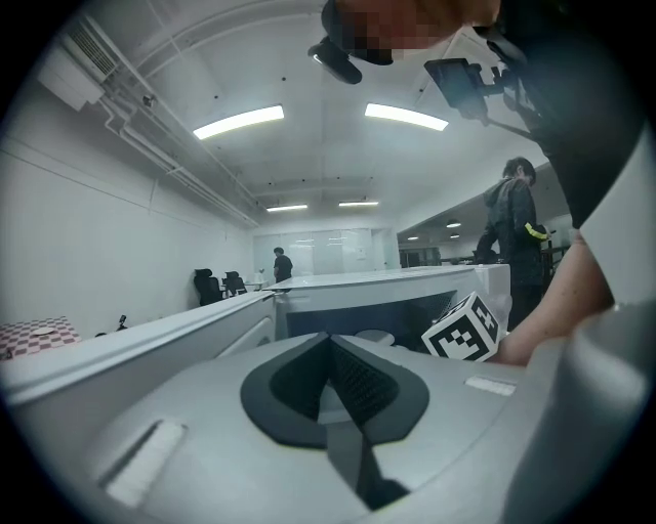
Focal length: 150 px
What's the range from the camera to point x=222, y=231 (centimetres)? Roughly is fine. It's about 401 cm away.
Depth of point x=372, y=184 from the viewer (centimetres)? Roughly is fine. It's roughly 516 cm from the lens.
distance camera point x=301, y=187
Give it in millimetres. About 4887 mm.
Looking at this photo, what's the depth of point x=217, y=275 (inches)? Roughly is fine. Close to 144 in.
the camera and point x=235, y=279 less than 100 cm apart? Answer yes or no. No
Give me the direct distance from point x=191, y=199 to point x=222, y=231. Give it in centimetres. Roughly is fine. My estimate is 141 cm.
